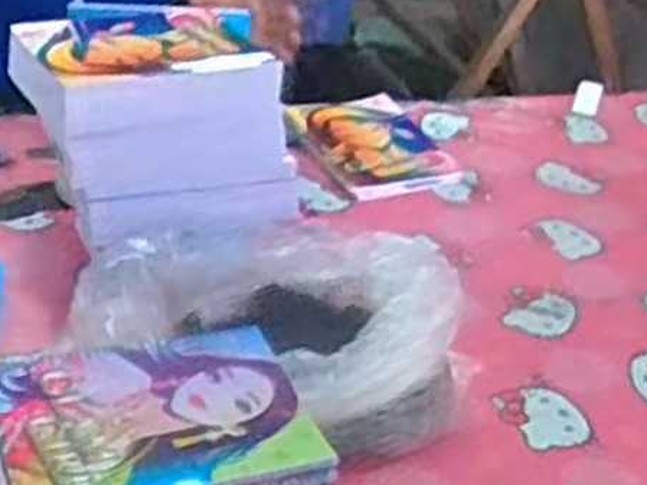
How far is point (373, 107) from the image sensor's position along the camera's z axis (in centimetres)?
147.6

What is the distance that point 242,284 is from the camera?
1008mm

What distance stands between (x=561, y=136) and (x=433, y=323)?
63.3 cm

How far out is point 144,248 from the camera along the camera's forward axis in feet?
3.103

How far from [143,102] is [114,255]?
13.4cm

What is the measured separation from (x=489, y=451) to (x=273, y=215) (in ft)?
0.982

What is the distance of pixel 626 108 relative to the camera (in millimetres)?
1559

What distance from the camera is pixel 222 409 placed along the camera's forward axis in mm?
745

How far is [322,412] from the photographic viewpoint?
2.762ft

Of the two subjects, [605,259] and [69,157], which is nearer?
[69,157]

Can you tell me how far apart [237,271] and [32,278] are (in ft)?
0.649

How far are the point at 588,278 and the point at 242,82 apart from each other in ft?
1.375

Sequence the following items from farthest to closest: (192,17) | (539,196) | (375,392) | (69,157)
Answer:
(539,196), (192,17), (69,157), (375,392)

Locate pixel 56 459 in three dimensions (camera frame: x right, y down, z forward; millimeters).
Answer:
(-165, 135, 687)

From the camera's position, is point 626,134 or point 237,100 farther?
point 626,134

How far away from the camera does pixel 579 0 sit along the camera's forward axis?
2.797 m

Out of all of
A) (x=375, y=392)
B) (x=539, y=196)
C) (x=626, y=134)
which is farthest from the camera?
(x=626, y=134)

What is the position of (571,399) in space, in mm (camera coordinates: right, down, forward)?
(217, 138, 978)

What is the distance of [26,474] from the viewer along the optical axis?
67.2cm

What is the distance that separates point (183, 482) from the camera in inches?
26.78

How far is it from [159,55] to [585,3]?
2.006 m

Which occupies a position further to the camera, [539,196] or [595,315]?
[539,196]

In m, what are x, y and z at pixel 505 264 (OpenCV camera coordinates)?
(0.192, 0.023, 1.183)
